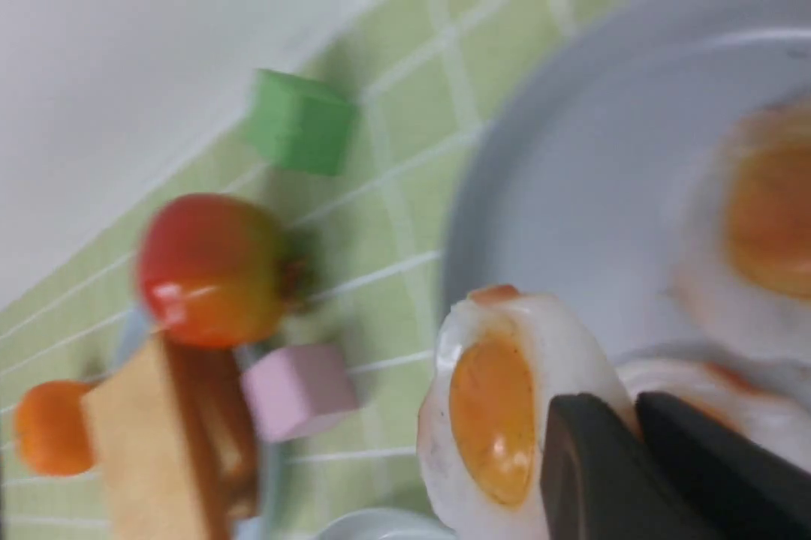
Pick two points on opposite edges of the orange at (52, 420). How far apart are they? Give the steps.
Real span ≈ 7.1 cm
Edge pixels: (52, 381), (54, 475)
Span in the image = √((54 − 52)² + (475 − 381)²) = 94 px
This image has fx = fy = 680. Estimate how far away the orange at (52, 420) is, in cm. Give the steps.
Distance from the camera = focal length × real span ÷ span in the image = 680 × 7.1 ÷ 94 = 51.4 cm
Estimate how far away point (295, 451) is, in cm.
35.9
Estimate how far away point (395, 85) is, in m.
0.289
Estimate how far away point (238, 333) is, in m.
0.313
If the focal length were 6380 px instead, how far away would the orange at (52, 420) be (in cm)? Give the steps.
Distance from the camera = focal length × real span ÷ span in the image = 6380 × 7.1 ÷ 94 = 481.9 cm
